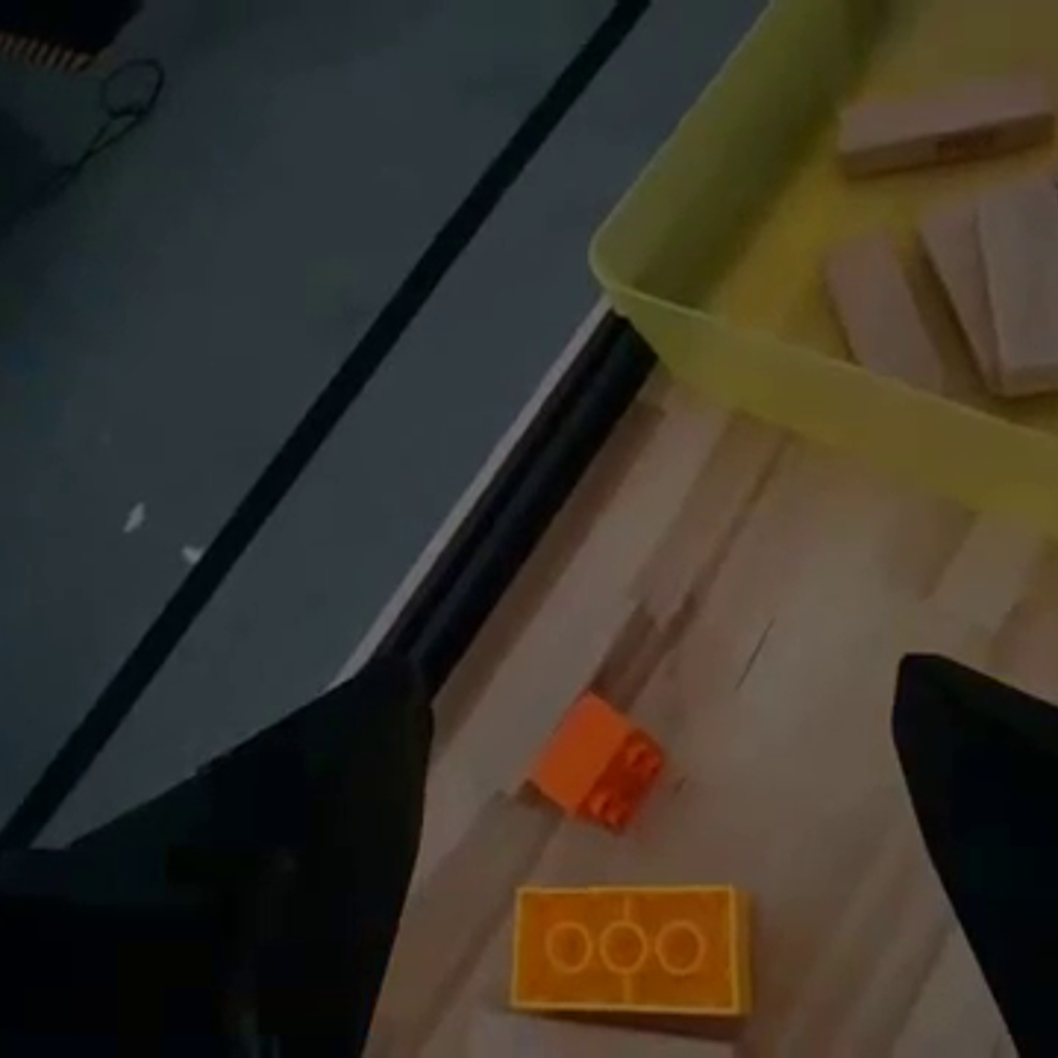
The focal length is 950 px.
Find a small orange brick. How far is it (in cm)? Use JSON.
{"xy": [601, 759], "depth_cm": 27.6}
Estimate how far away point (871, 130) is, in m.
0.361
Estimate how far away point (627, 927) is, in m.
0.262
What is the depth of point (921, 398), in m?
0.253
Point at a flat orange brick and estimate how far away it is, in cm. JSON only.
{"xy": [633, 953], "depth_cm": 25.9}
